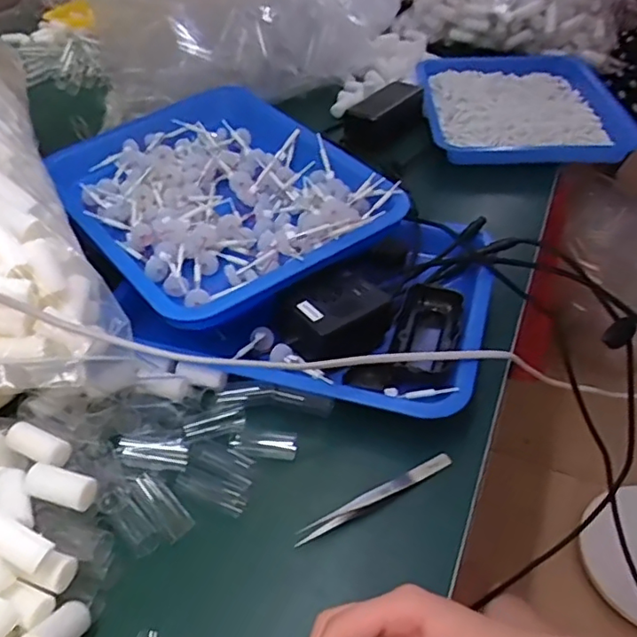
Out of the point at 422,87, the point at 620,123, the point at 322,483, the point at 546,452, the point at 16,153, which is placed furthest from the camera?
the point at 546,452

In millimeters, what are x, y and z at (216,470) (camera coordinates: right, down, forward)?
(-74, 110, 416)

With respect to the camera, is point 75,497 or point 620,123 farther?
point 620,123

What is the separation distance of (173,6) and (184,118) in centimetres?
25.6

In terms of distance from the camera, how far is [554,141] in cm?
85.1

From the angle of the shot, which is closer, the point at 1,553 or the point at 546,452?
the point at 1,553

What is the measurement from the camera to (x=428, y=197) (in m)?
0.804

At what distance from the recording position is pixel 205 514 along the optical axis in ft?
1.282

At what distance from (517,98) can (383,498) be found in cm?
73.4

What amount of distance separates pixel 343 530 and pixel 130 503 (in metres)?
0.147

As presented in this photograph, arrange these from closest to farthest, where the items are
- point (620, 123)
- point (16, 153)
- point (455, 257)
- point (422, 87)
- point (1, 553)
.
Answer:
point (1, 553) < point (16, 153) < point (455, 257) < point (620, 123) < point (422, 87)

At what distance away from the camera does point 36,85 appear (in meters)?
1.042

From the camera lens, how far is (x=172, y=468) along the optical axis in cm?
41.4

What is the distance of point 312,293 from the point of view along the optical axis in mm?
504

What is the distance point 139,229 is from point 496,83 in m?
0.689

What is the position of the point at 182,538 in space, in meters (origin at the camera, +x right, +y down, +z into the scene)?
(-0.090, 0.146, 0.378)

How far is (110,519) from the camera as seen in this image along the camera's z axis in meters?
0.383

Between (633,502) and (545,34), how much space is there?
0.911 metres

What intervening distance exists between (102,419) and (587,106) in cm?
84.5

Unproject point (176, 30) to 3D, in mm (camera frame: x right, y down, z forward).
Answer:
(-197, -395, 809)

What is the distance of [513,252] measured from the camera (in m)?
0.567

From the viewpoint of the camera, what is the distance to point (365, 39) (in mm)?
1045

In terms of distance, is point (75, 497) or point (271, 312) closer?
point (75, 497)
